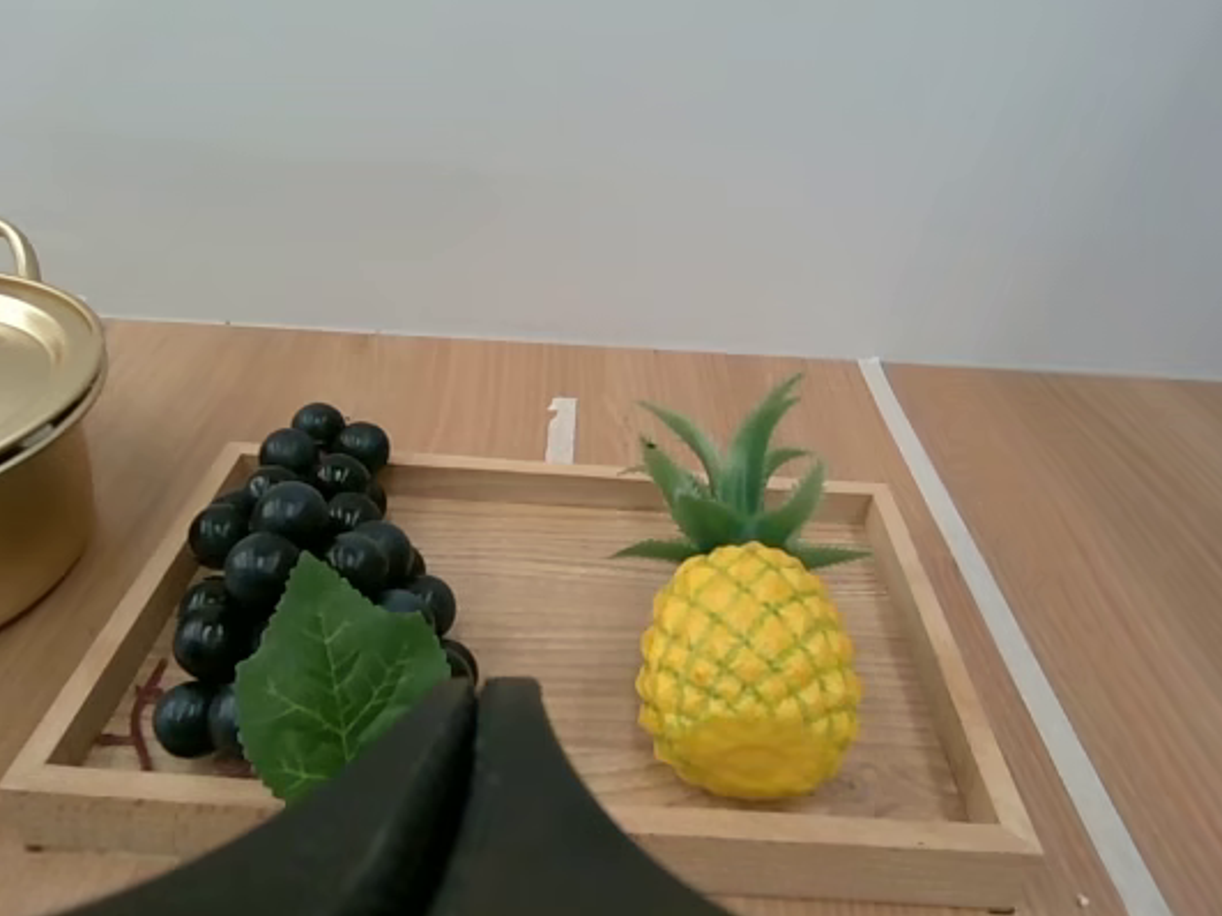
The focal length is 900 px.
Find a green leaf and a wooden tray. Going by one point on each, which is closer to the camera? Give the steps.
Green leaf: pixel (337, 670), depth ≈ 22.0 cm
Wooden tray: pixel (558, 654), depth ≈ 28.9 cm
Depths: 22.0 < 28.9
Closer: green leaf
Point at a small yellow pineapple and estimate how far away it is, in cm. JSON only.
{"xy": [749, 661], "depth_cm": 21.7}
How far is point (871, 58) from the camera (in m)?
0.403
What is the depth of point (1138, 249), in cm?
45.2
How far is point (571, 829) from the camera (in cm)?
7.5
